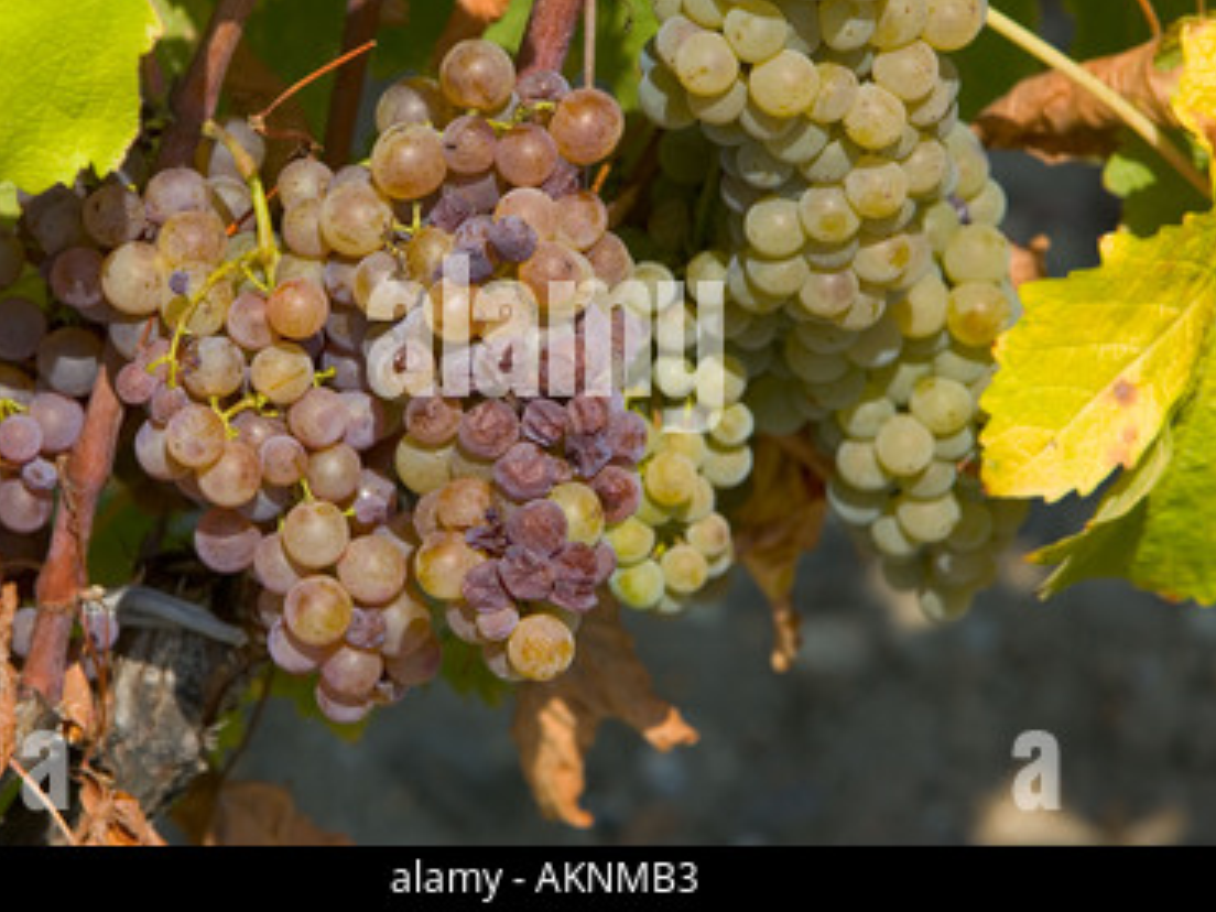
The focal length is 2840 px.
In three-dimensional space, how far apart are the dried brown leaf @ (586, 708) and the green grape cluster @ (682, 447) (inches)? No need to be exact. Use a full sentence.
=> The Euclidean distance from the dried brown leaf @ (586, 708) to the green grape cluster @ (682, 447) measures 5 inches.
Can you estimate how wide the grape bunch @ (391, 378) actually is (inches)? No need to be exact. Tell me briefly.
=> The grape bunch @ (391, 378) is roughly 4 inches across.
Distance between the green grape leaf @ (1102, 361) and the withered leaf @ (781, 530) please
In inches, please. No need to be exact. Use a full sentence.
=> The estimated distance from the withered leaf @ (781, 530) to the green grape leaf @ (1102, 361) is 5 inches.
